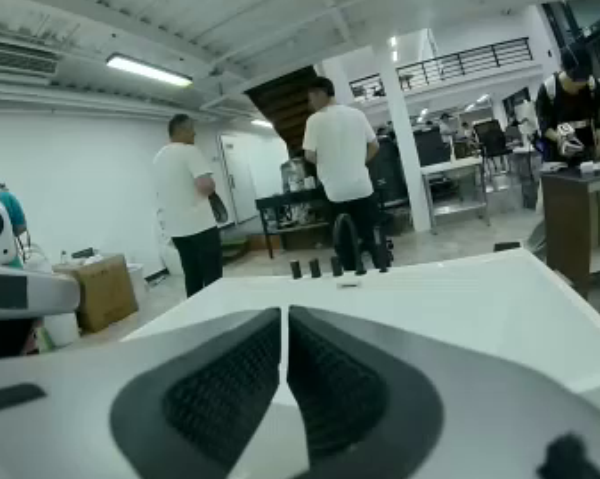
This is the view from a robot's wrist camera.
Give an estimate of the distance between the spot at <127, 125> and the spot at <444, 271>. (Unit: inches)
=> about 176.3 inches
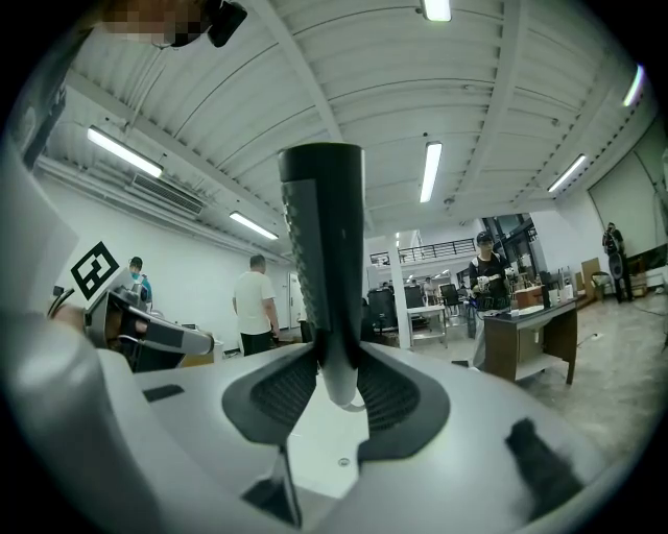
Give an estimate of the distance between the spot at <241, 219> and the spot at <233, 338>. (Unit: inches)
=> about 111.8 inches
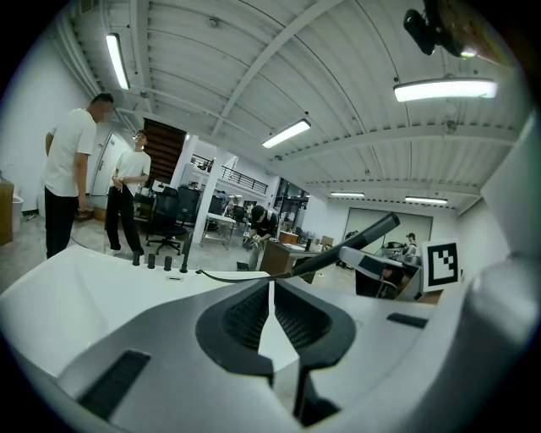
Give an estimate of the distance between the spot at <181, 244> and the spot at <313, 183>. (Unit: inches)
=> about 185.5 inches
